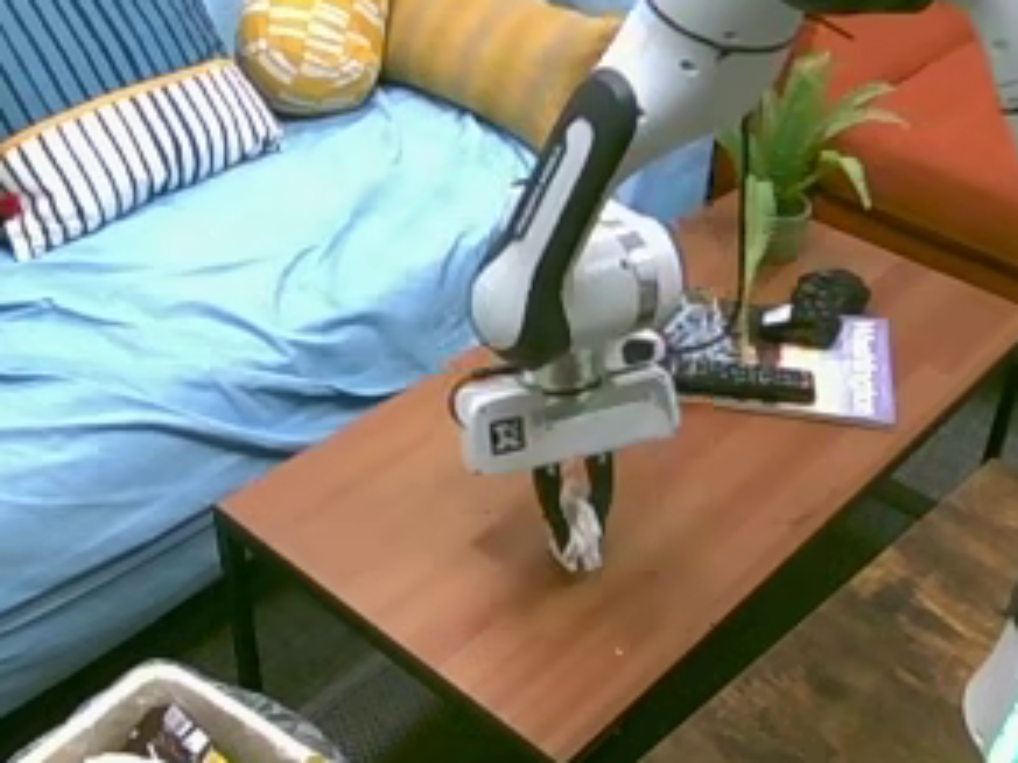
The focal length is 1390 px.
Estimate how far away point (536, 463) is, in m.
1.223
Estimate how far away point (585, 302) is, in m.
1.051
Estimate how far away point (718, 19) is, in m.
0.907
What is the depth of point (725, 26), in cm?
90.9
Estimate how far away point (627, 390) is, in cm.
123.4
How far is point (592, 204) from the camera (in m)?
0.981
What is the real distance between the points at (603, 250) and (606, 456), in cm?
24.3
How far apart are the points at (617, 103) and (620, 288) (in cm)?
17.5
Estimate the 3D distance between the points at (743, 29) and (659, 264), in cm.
23.6
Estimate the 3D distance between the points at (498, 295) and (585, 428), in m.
0.221
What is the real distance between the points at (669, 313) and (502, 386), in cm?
17.5
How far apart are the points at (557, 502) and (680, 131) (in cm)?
41.2
